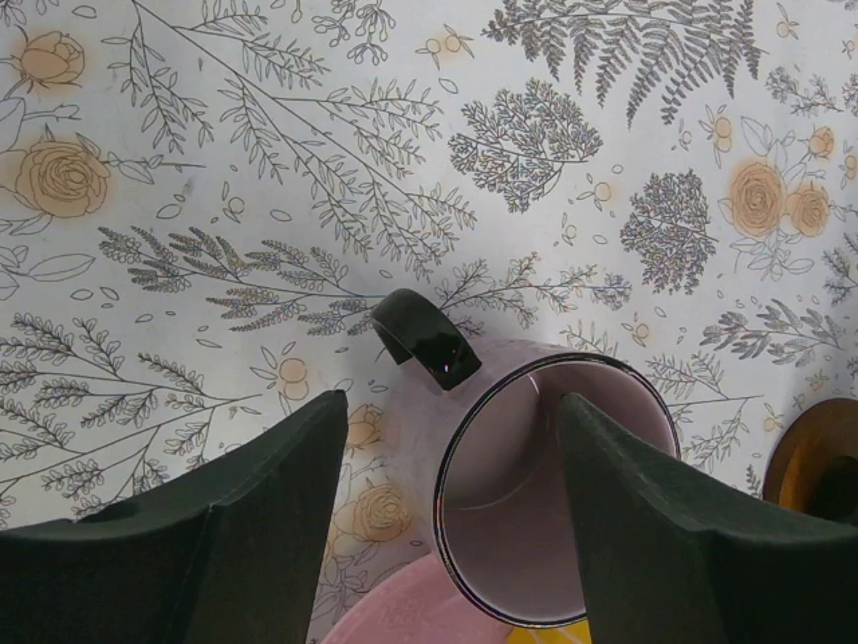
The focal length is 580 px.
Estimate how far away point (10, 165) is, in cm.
19.2
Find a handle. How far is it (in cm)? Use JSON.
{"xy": [426, 338], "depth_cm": 17.0}
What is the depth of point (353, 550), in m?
0.247
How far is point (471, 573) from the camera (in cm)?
18.4
